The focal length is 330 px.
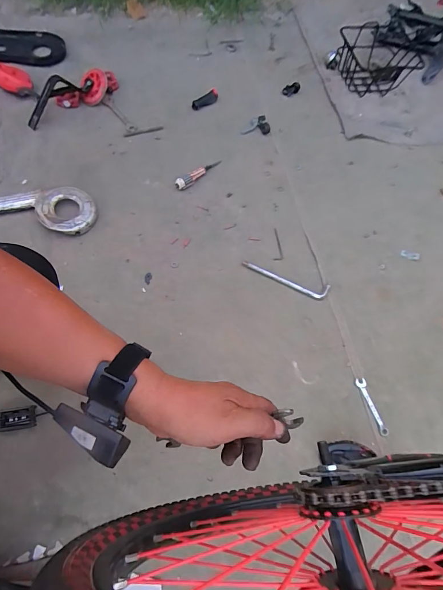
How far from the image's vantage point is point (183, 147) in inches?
43.36

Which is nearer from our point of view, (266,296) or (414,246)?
(266,296)

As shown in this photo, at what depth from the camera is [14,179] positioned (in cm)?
96.4

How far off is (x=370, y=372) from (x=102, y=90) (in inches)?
46.53

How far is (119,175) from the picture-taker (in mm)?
1032

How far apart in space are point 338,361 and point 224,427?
0.678 metres

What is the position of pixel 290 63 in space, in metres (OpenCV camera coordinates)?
(0.236, -0.821, 1.310)

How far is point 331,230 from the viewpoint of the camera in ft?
3.468

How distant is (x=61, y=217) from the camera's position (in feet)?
2.949

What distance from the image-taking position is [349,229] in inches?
42.22

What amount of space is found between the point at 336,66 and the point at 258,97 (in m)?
0.315

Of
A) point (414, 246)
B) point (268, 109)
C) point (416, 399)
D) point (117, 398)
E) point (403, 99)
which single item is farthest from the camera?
point (403, 99)

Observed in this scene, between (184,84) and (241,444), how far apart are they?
4.121 ft

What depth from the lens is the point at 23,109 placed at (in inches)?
41.86

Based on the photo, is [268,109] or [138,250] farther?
[268,109]

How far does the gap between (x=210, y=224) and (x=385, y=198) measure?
0.569 m

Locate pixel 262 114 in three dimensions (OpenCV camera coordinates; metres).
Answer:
(0.127, -0.600, 1.202)

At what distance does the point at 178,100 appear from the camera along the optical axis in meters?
1.184

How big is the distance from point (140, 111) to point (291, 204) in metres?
0.590

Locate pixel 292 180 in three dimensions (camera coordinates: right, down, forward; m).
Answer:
(0.212, -0.348, 1.102)

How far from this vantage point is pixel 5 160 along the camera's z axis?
101.1cm

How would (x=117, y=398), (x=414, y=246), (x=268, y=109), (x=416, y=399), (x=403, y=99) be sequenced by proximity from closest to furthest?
(x=117, y=398)
(x=416, y=399)
(x=414, y=246)
(x=268, y=109)
(x=403, y=99)

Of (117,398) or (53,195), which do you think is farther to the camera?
(53,195)
